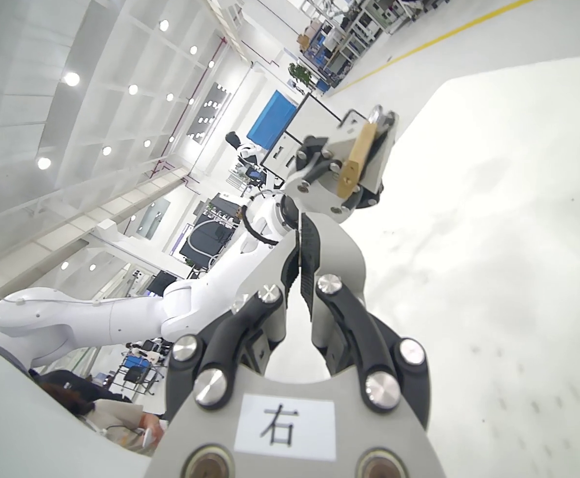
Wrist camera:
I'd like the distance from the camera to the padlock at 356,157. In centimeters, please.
It's about 14.6 centimeters away.

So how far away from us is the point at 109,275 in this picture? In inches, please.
Close to 204.3 inches.

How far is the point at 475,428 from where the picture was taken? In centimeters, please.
About 19.3 centimeters from the camera.

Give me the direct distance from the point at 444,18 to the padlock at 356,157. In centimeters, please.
They're about 387.5 centimeters apart.

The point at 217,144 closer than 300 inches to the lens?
Yes.

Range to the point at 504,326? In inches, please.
Looks like 8.4 inches.

